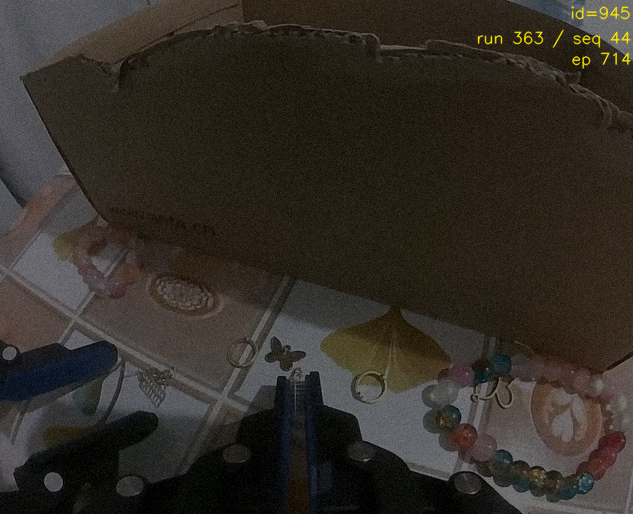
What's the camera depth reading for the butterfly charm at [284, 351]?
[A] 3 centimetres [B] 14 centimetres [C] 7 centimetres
[B] 14 centimetres

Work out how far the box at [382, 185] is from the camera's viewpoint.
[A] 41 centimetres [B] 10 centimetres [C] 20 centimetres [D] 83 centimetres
[B] 10 centimetres

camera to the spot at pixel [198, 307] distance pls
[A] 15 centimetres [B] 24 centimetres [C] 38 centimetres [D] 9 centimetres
[A] 15 centimetres

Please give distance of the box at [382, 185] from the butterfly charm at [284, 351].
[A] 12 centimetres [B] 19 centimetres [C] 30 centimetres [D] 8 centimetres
[D] 8 centimetres

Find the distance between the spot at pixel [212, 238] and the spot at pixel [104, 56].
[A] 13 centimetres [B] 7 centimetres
[A] 13 centimetres

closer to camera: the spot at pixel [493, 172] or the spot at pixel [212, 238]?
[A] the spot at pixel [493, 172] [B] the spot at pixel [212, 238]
[A] the spot at pixel [493, 172]

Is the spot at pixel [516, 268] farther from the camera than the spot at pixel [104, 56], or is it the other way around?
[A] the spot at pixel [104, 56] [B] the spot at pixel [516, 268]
[A] the spot at pixel [104, 56]

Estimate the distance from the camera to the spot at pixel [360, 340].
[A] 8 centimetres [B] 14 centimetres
[B] 14 centimetres

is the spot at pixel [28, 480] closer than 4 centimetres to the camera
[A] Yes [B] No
[B] No

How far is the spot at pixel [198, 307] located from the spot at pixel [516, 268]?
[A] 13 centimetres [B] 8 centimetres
[A] 13 centimetres

